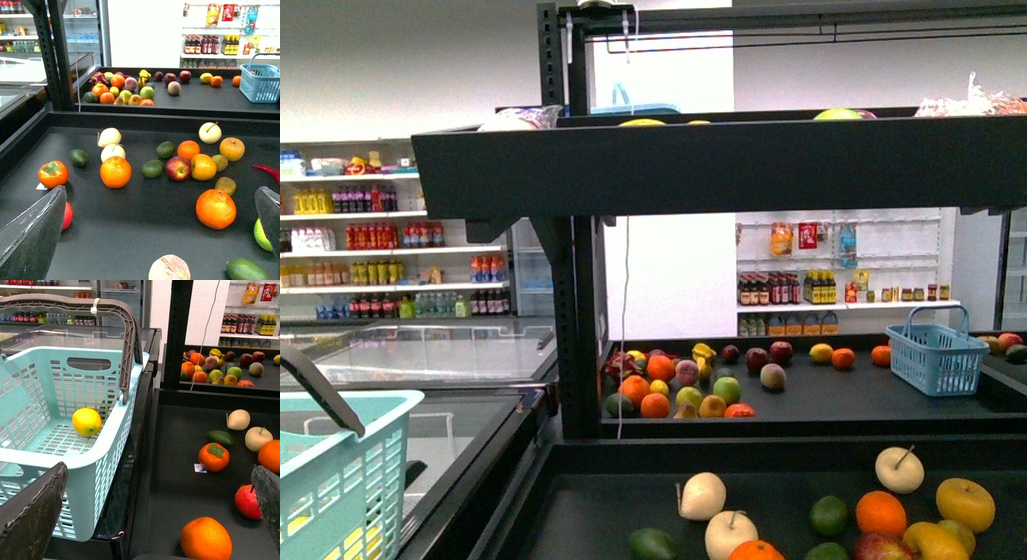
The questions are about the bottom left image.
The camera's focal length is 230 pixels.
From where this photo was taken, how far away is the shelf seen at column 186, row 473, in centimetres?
~67.3 cm
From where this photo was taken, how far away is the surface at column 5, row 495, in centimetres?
~27.5 cm
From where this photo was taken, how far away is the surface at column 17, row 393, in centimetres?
~46.8 cm
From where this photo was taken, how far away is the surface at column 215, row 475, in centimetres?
~66.8 cm
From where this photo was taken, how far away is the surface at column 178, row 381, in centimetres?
~100.5 cm
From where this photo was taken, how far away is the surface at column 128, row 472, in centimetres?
~46.3 cm
